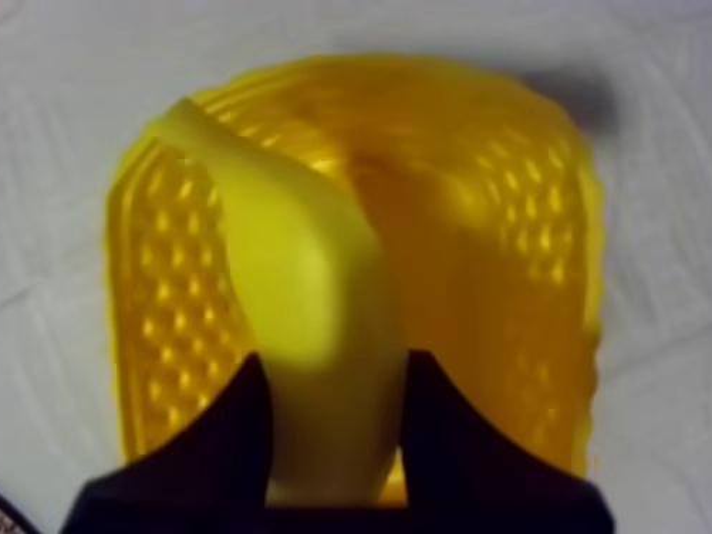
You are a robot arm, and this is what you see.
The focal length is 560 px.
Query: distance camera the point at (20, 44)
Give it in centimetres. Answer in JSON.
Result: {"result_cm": 31.0}
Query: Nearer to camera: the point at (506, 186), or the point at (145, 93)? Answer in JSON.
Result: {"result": "point at (506, 186)"}
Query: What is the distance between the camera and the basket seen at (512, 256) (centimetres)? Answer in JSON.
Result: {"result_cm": 25.3}
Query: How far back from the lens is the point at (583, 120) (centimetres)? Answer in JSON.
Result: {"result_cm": 27.2}
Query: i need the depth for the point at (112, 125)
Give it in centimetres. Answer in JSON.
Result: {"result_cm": 30.3}
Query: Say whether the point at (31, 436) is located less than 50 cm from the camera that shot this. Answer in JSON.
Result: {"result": true}
